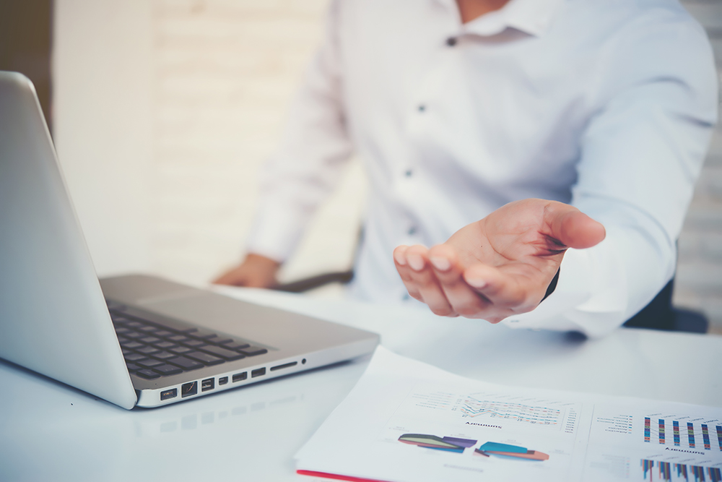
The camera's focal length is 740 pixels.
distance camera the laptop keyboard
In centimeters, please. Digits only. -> 56.9
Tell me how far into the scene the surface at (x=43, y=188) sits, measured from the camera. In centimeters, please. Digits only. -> 42.4
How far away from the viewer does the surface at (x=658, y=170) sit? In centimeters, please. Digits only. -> 82.8
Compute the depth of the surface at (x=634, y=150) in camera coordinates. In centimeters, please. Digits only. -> 83.8
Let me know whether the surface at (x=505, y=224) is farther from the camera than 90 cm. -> nope
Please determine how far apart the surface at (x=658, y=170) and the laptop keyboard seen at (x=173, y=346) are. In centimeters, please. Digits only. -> 56.7
